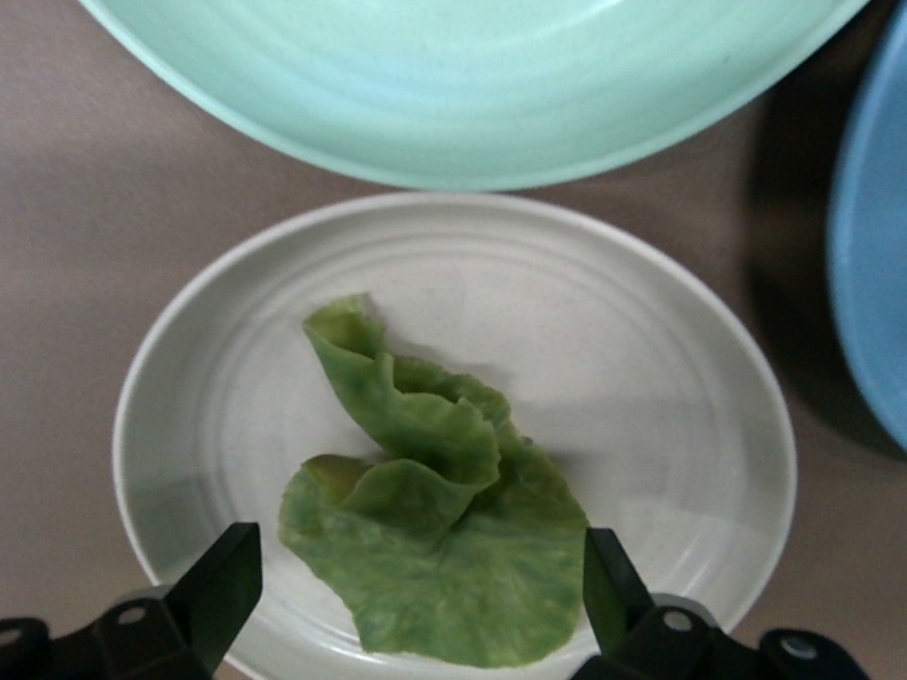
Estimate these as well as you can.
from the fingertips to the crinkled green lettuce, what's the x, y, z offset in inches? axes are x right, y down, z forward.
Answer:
(0.3, 0.2, 0.8)
